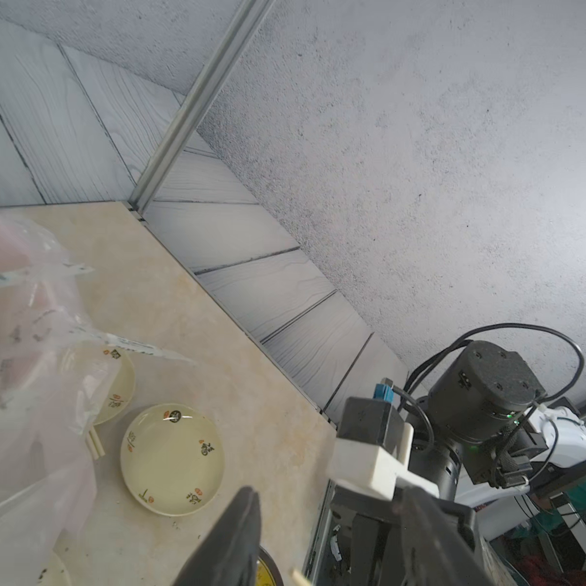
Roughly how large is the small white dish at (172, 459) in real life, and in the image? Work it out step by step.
Physical span ≈ 14.4 cm
Edge pixels: (119, 460), (224, 460)
Apparent span = 224 - 119 = 105 px
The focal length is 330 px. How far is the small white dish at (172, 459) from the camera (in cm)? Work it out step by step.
Distance from the camera = focal length * physical span / apparent span = 330 * 14.4 / 105 = 45.3 cm
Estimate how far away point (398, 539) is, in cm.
20.4
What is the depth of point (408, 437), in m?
0.18
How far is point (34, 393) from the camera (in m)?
0.19
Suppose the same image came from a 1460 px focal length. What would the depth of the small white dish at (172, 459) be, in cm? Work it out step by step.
Distance from the camera = focal length * physical span / apparent span = 1460 * 14.4 / 105 = 200.2 cm
